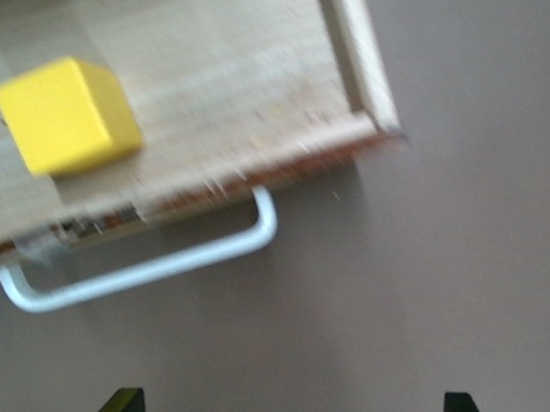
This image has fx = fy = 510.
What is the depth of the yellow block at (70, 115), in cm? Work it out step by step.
Real size ≈ 6.4 cm
Edges: (15, 139), (122, 94)
Size in pixels = sqrt((122 - 15)^2 + (139 - 94)^2) = 116 px
Distance = focal length * real size / size in pixels = 510 * 6.4 / 116 = 28.1 cm
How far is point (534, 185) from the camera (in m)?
0.433
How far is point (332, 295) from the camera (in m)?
0.442
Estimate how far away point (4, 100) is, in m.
0.269
